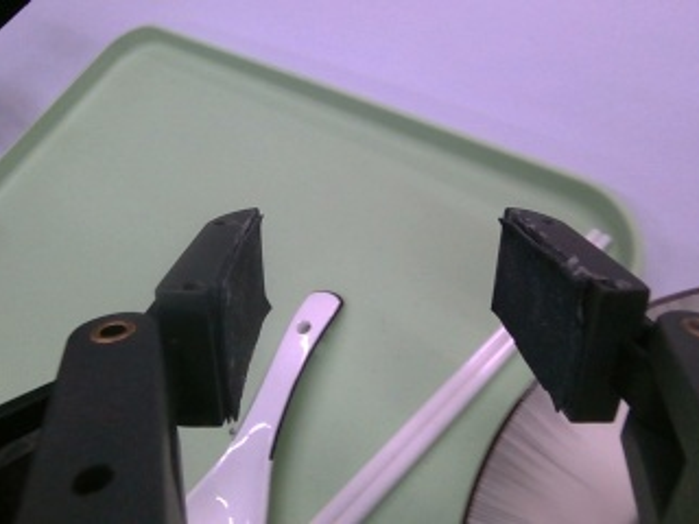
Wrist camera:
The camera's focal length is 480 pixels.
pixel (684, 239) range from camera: 0.167 meters
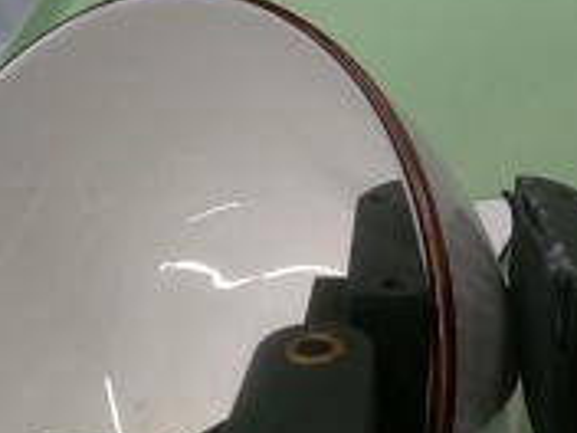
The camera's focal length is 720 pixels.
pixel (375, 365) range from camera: 0.078 meters
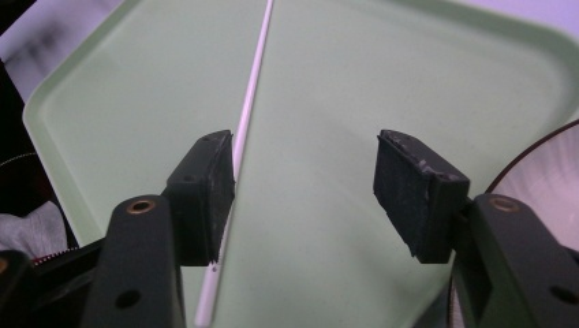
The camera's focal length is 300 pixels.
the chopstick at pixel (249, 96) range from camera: 0.211 meters
